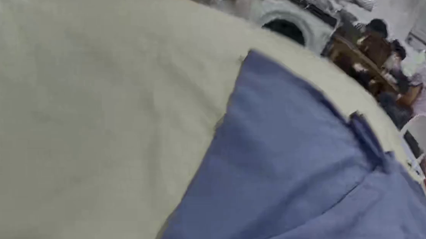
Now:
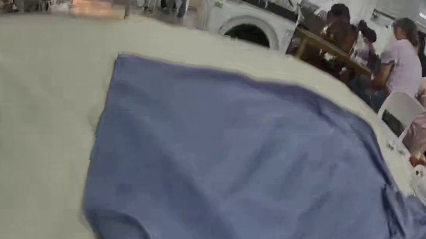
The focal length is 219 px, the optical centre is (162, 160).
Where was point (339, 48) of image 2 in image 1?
[372, 61]
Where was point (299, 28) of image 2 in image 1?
[336, 34]
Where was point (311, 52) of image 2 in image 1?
[342, 58]
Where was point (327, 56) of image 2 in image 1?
[357, 66]
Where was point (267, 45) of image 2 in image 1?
[303, 44]
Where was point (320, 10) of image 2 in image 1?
[359, 22]
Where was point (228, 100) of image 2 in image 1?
[275, 85]
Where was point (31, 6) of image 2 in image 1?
out of view
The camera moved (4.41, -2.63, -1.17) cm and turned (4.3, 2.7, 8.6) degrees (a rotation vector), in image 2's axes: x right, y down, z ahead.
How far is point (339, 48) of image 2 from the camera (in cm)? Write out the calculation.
In image 1: (372, 61)
Lens distortion: too large to triangulate
Depth by eye ~ 111.4 cm
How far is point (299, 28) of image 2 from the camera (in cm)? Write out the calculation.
In image 1: (336, 34)
Lens distortion: too large to triangulate
Depth by eye ~ 113.4 cm
